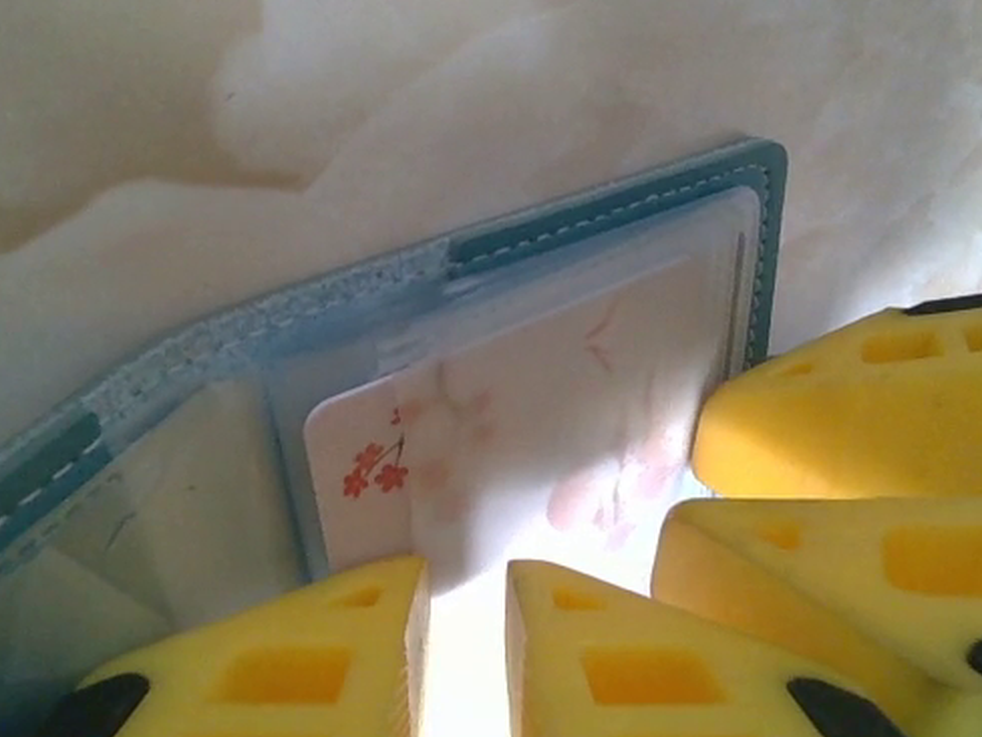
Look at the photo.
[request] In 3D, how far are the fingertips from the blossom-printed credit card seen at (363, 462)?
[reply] about 2.2 centimeters
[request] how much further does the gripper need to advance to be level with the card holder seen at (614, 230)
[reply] about 2.8 centimeters
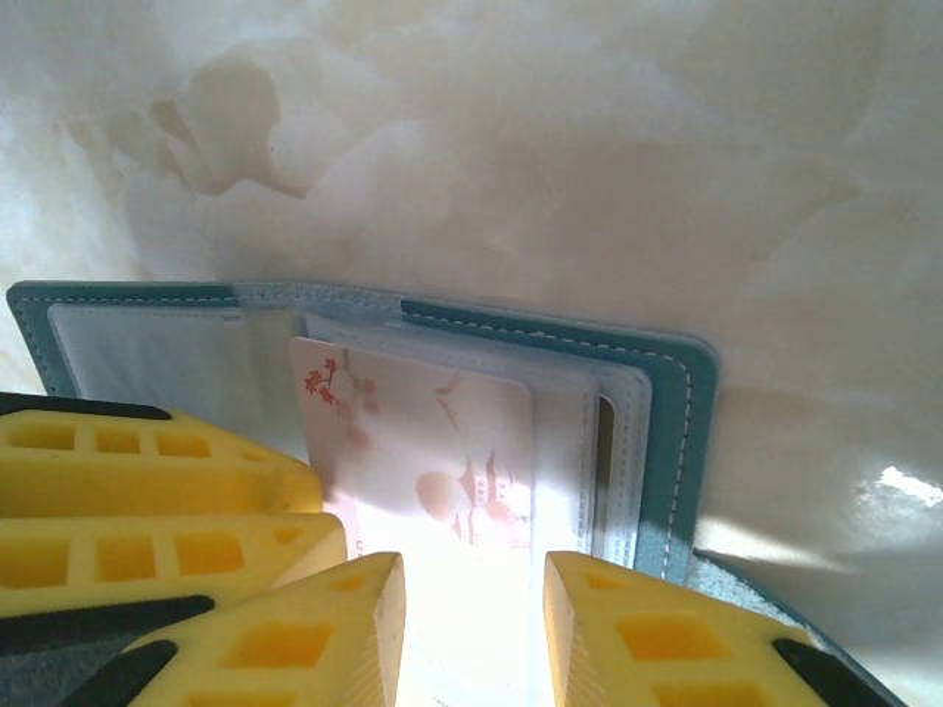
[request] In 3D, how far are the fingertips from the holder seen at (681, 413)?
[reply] about 4.3 centimeters
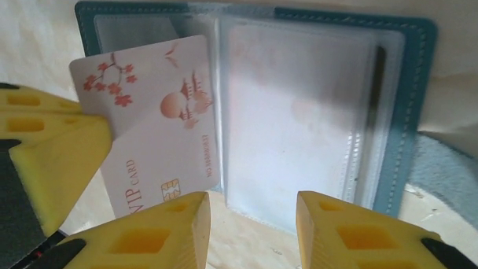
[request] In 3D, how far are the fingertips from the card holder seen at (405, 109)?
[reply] about 6.3 centimeters
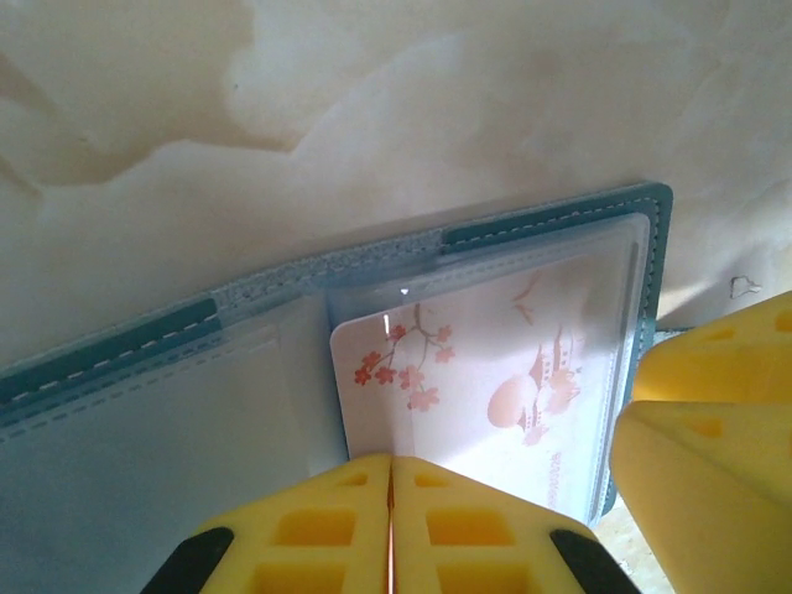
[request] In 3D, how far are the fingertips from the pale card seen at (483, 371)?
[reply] about 2.7 centimeters
